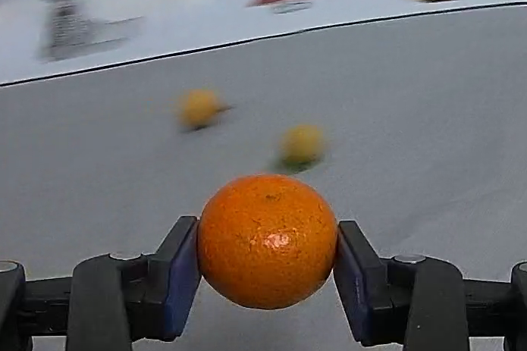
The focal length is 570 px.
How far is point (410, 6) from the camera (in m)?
0.50
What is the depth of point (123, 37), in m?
0.57
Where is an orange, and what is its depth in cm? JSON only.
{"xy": [268, 242], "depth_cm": 12.2}
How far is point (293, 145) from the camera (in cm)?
38.2
